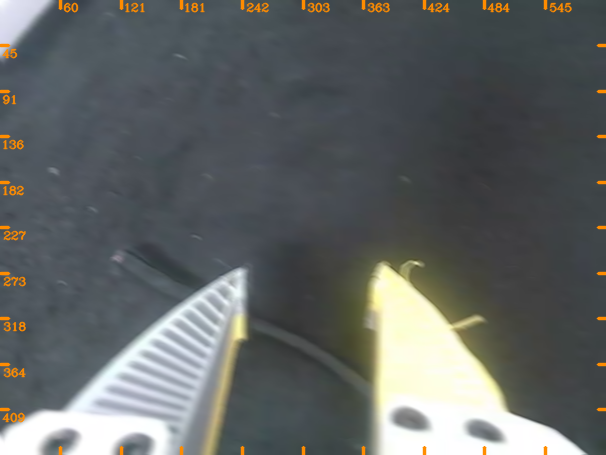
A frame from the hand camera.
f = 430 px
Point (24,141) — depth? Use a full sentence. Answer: From where the picture was taken, point (24,141) is about 135 millimeters away.
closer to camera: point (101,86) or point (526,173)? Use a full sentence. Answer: Comparing how far point (101,86) and point (526,173) are from the camera, the nearer is point (101,86).
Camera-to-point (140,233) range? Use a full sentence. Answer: The estimated depth of point (140,233) from the camera is 143 millimeters.
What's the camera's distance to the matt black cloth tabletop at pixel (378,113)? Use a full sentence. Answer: The matt black cloth tabletop at pixel (378,113) lies at roughly 151 millimeters from the camera.
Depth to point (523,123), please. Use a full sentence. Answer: Looking through the camera, point (523,123) is about 160 millimeters away.
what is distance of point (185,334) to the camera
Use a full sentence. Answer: The distance from the camera to point (185,334) is 100 millimeters.
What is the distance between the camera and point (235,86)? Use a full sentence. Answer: Along the camera's viewing axis, point (235,86) is 142 millimeters out.
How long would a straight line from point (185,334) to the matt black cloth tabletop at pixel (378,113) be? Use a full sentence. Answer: Between point (185,334) and the matt black cloth tabletop at pixel (378,113), the distance is 99 millimeters.
